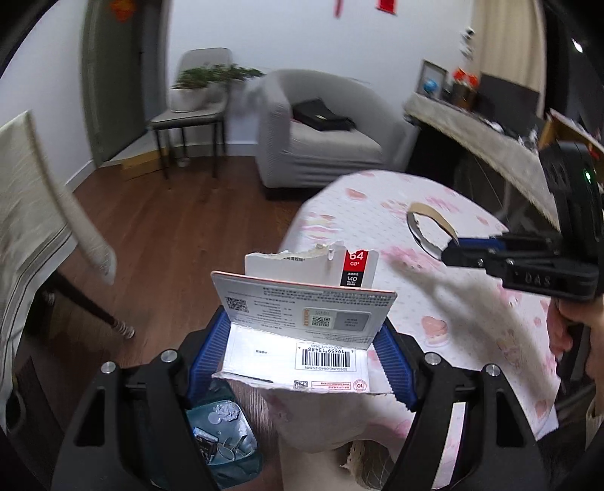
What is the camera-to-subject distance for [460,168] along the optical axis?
54.62 inches

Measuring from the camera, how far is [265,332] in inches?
4.41

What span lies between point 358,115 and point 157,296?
4.414ft

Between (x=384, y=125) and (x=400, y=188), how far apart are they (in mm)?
859

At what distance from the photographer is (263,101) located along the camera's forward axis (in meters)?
0.887

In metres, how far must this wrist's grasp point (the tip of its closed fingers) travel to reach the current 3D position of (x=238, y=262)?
0.791

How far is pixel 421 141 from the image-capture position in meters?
1.302

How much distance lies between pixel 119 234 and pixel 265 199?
2.639 ft

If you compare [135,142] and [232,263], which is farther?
[135,142]

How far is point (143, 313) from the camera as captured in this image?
25.94 inches

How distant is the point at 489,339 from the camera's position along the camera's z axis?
174 mm

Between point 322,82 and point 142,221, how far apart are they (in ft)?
4.351

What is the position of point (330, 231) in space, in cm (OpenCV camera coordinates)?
(3.4, -2.1, 25.9)

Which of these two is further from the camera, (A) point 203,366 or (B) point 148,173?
(B) point 148,173

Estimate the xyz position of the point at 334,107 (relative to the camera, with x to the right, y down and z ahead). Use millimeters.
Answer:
(210, -872, 1217)

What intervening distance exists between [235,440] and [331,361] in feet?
1.909

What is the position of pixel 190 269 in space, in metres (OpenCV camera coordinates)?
(-0.427, 0.072, 0.828)

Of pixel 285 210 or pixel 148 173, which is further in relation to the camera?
pixel 148 173

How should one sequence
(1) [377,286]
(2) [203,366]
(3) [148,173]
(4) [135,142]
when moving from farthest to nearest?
(4) [135,142] > (3) [148,173] > (1) [377,286] > (2) [203,366]

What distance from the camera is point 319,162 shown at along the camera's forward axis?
3.349 feet

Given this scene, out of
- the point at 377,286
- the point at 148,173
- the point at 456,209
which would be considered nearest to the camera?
the point at 377,286

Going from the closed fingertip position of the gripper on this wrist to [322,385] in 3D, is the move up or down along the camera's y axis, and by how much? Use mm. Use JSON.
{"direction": "down", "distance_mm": 29}

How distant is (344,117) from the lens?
1135mm

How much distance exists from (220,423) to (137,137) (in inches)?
108.66

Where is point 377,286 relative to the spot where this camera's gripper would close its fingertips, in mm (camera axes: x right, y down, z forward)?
(74, 0, 80)

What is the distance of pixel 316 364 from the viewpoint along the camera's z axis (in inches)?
4.09

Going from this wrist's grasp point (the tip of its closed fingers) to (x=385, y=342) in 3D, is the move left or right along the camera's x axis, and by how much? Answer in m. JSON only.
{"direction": "right", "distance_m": 0.038}
